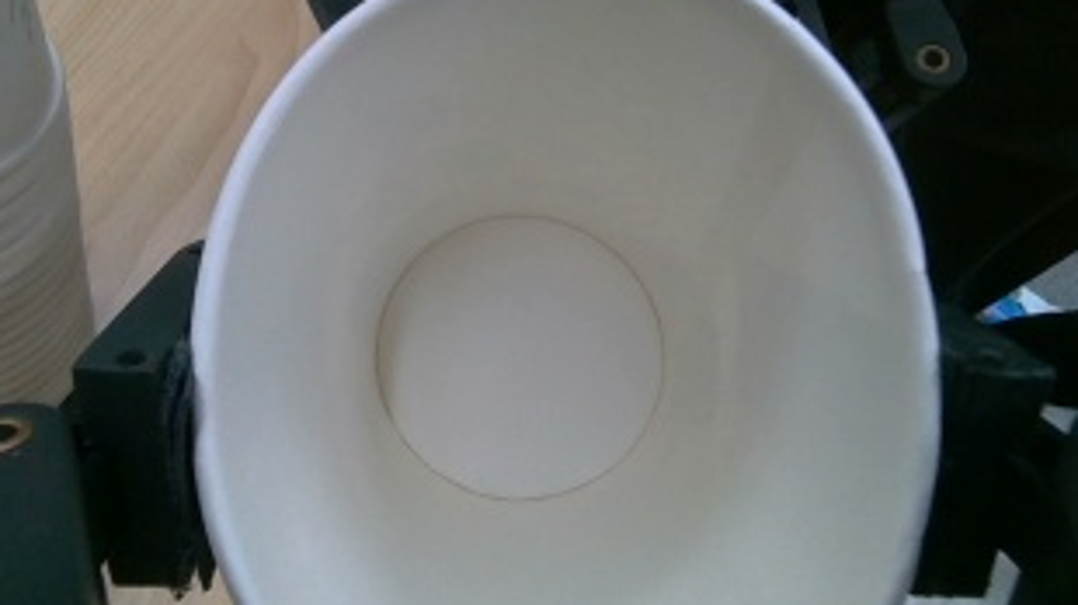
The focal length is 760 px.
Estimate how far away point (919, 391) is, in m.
0.071
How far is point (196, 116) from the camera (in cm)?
31.1
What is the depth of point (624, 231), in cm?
11.6
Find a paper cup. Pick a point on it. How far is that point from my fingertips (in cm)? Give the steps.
Where the fingertips would meet: at (505, 281), depth: about 11.2 cm
Paper cup: at (537, 356), depth: about 12.7 cm
Forward = object depth - fingertip depth = 12.7 - 11.2 = 1.5 cm
Right of the fingertips: about 0.7 cm
Down from the fingertips: about 1.3 cm
Total distance = sqrt(forward^2 + right^2 + down^2) = sqrt(1.5^2 + 0.7^2 + 1.3^2) = 2.1 cm
